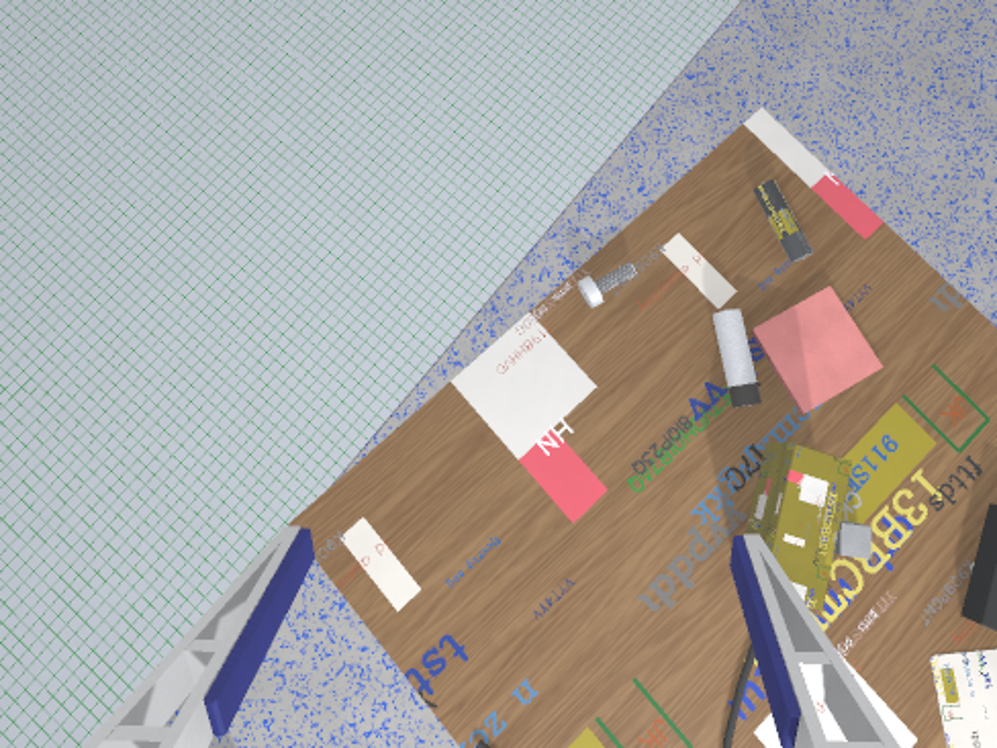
* **left/right shift for the box at (799, 513):** 15.1 cm to the right.
* **hand lateral shift for the block at (855, 540):** 20.0 cm to the right.
* **distance from fingertips to the bolt:** 35.7 cm.
* **L/R of the spot at pixel (452, 634) w.r.t. gripper:** Left.
* **the battery at (783, 221) left/right of gripper:** Right.
* **alignment offset from the tool axis to the spot at pixel (626, 638):** 4.5 cm to the right, 29.1 cm down.
